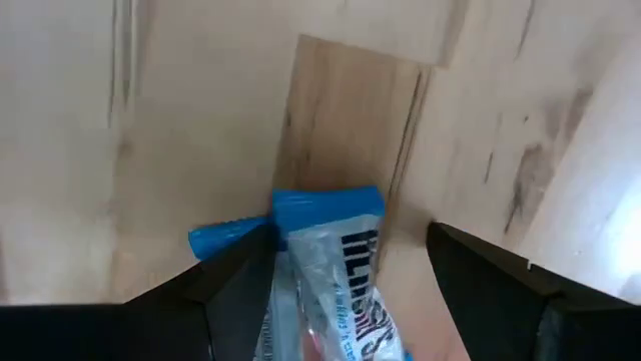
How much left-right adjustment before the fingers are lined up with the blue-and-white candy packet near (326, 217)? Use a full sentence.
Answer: In the left-right direction, the blue-and-white candy packet near (326, 217) is displaced from the claw by 0.011 m left.
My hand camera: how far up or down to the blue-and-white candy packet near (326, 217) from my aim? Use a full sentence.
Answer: The up/down offset of the blue-and-white candy packet near (326, 217) from the tool axis, in the gripper frame, is 0.014 m up.
